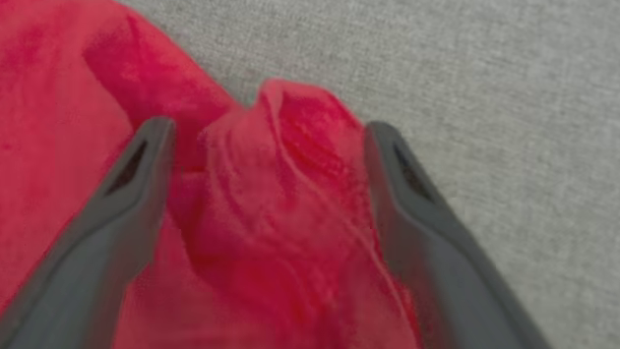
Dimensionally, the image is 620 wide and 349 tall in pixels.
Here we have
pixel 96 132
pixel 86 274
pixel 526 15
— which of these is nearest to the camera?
pixel 86 274

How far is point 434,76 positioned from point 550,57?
0.035m

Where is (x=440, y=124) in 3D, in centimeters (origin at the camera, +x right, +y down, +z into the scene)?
(3.4, -1.4, 12.8)

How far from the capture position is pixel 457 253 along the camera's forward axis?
0.254 ft

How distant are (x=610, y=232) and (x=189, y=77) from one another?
11.7 cm

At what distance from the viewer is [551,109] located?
13.4cm

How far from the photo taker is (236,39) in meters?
0.121

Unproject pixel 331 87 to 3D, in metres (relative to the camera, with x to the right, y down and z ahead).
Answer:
(0.005, -0.023, 0.124)

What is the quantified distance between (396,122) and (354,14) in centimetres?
3.1

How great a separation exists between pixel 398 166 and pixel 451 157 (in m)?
0.039

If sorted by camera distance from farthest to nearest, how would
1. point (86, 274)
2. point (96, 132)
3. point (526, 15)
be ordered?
point (526, 15) → point (96, 132) → point (86, 274)

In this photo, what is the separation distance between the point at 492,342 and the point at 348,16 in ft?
0.287

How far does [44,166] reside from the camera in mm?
111

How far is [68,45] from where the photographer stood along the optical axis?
0.108 meters

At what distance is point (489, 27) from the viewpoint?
5.20 inches

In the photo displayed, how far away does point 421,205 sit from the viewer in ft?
0.279

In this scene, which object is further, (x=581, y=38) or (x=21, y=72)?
(x=581, y=38)

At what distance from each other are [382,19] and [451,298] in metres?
0.081

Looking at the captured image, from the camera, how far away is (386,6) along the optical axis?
128mm

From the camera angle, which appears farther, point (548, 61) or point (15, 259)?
point (548, 61)

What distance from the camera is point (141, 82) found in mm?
113

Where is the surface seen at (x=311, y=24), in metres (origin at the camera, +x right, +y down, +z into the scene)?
(0.000, -0.040, 0.124)

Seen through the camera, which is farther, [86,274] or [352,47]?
[352,47]
